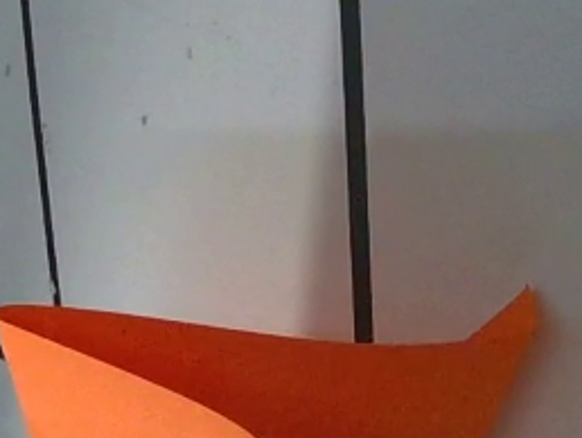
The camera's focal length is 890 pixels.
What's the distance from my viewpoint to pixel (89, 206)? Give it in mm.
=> 195 millimetres.
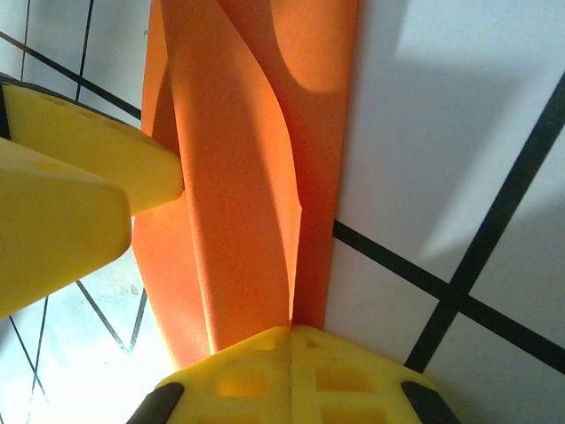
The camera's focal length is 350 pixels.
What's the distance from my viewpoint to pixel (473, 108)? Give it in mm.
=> 67 millimetres.
